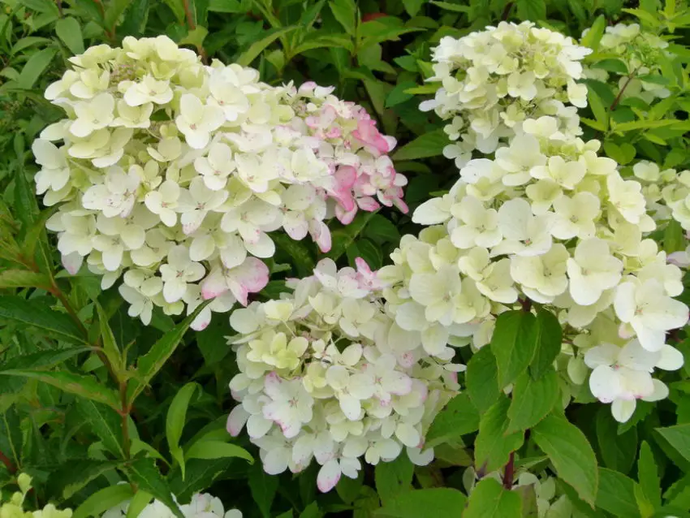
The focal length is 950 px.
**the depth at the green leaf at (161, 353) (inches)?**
21.1

